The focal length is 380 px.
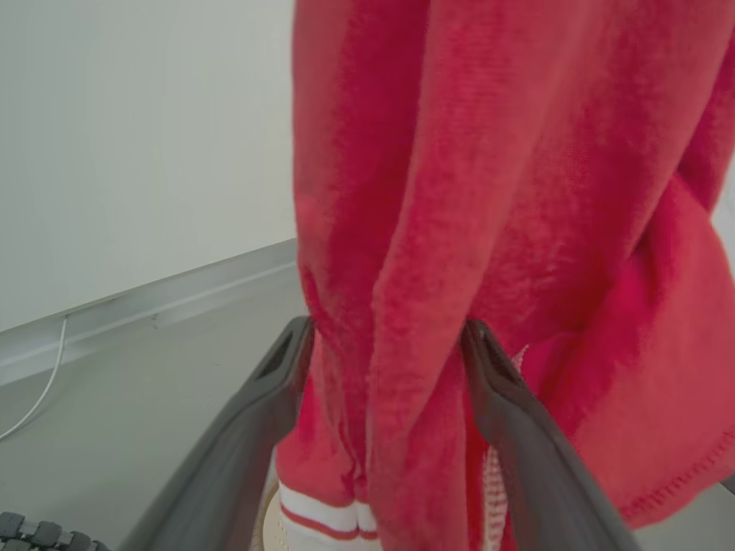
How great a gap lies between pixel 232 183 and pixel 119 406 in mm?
395

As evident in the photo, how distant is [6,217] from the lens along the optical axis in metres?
0.530

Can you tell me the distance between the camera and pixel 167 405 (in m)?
0.570

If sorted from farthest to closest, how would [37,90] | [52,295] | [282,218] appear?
[282,218], [52,295], [37,90]

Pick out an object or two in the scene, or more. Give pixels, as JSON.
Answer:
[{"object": "hanging clothing", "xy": [501, 215]}, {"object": "cream basket", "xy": [274, 526]}]

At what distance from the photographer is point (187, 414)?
552 millimetres

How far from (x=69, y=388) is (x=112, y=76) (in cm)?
47.7

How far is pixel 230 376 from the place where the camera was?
60.2 centimetres

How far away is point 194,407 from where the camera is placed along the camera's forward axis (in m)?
0.562

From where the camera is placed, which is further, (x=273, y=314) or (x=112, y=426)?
(x=273, y=314)

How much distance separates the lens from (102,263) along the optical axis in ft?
2.014

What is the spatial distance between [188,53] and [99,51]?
0.107 meters

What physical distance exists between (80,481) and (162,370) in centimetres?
19.0

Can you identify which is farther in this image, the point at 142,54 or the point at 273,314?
the point at 273,314

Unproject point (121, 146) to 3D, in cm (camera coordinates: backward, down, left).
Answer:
(-56.3, -18.2, 34.8)

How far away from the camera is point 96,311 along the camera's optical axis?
0.671 metres

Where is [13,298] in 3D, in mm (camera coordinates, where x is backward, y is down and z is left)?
(-571, 34, 524)

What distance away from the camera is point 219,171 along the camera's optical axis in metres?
0.644
